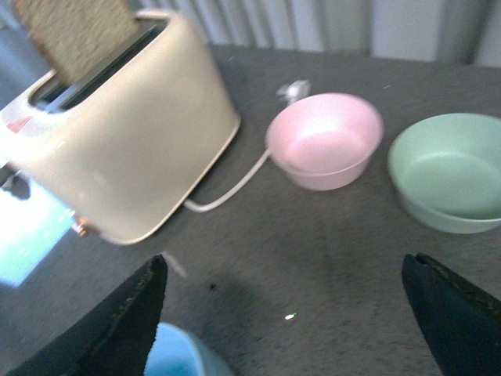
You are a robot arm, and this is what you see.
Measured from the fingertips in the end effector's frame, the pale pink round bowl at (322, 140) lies 7.7 centimeters right, 6.3 centimeters down and 27.6 centimeters forward.
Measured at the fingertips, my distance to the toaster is 23.0 centimeters.
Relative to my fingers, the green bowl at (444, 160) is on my right.
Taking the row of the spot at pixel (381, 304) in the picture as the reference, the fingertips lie above it.
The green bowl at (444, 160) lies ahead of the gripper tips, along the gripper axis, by 21.2 centimeters.
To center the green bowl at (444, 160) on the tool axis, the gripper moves 18.8 centimeters right and 6.0 centimeters down.
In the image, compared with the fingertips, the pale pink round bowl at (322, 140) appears higher.
